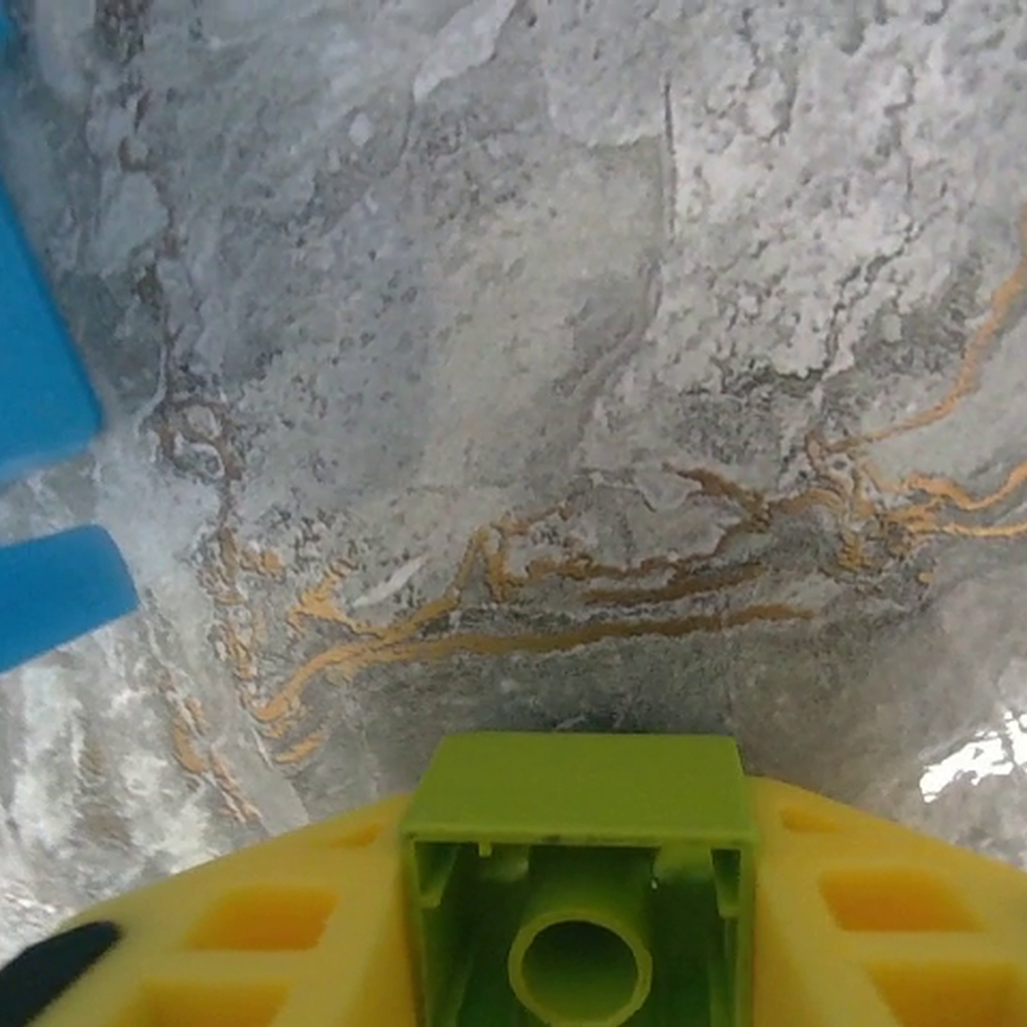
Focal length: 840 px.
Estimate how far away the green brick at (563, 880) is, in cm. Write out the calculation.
True span ≈ 3.1 cm
Edge pixels: (407, 880), (752, 880)
Apparent span = 752 - 407 = 345 px
Distance from the camera = focal length × true span / apparent span = 840 × 3.1 / 345 = 7.5 cm
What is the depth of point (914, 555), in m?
0.087
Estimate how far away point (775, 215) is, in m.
0.083
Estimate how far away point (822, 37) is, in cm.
7.9
